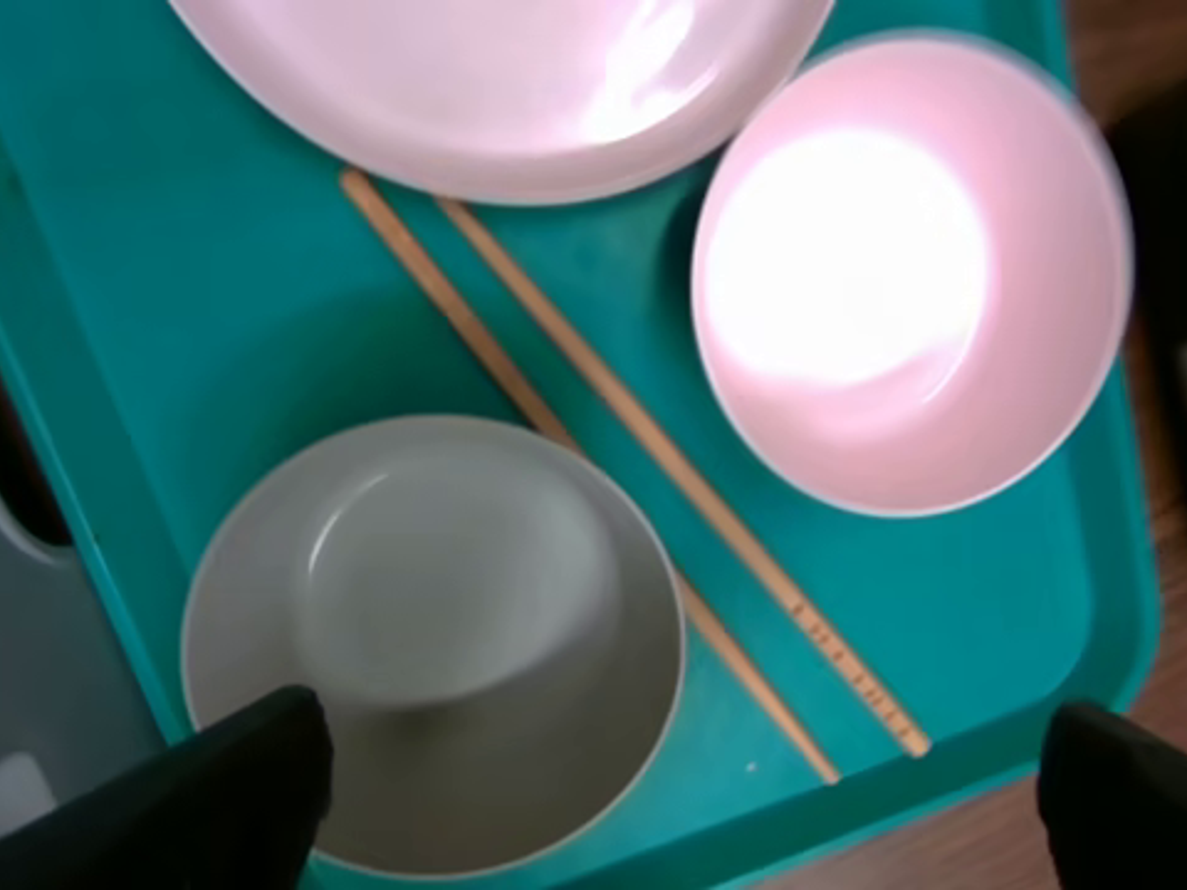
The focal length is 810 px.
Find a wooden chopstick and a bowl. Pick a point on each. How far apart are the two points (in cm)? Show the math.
Wooden chopstick: at (369, 201), depth ≈ 22.0 cm
Bowl: at (433, 579), depth ≈ 24.0 cm
Difference across the image ≈ 10.8 cm
Depth difference = 24.0 - 22.0 = 2.0 cm
Total distance = √(difference across the image² + depth difference²) = √(10.8² + 2.0²) = 11.0 cm
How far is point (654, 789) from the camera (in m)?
0.26
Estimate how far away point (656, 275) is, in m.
0.24
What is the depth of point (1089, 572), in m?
0.28
